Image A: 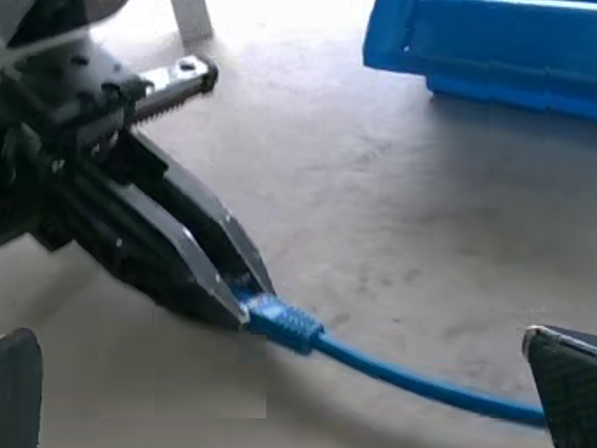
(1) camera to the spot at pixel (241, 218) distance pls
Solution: The depth of the spot at pixel (241, 218) is 24.7 cm.
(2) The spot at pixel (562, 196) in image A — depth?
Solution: The spot at pixel (562, 196) in image A sits 23.3 cm from the camera.
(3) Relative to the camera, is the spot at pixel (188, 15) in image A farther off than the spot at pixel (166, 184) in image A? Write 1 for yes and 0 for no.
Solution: 1
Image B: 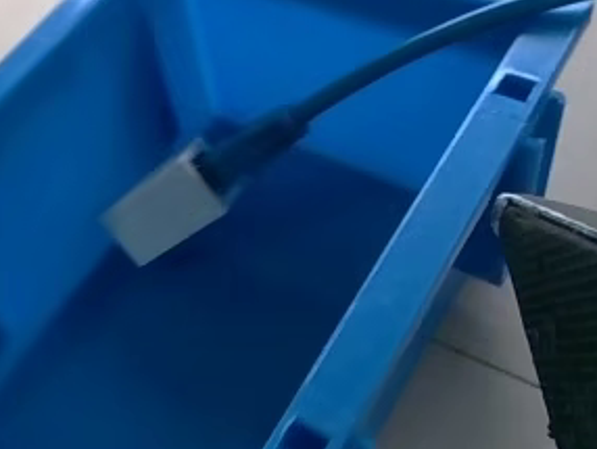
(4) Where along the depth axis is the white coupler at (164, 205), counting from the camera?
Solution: In camera coordinates, the white coupler at (164, 205) has a depth of 24.4 cm.
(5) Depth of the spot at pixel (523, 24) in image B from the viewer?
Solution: Relative to the camera, the spot at pixel (523, 24) in image B sits at a depth of 21.1 cm.
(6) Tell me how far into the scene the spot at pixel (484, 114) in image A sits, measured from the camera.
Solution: The spot at pixel (484, 114) in image A appears at a camera distance of 27.4 cm.
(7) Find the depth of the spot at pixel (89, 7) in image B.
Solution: The camera's distance to the spot at pixel (89, 7) in image B comes out to 22.7 cm.
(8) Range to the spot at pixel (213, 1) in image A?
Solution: The camera is separated from the spot at pixel (213, 1) in image A by 41.8 cm.
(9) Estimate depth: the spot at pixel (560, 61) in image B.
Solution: The distance from the camera to the spot at pixel (560, 61) in image B is 19.9 cm.
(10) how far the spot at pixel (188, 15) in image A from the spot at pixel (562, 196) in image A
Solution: The spot at pixel (562, 196) in image A lies at a distance from the spot at pixel (188, 15) in image A of about 22.7 cm.
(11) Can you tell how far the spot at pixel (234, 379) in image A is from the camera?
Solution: From the lens, the spot at pixel (234, 379) in image A is about 18.6 cm away.
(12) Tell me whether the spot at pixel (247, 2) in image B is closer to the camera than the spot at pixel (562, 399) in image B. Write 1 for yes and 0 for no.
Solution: 0
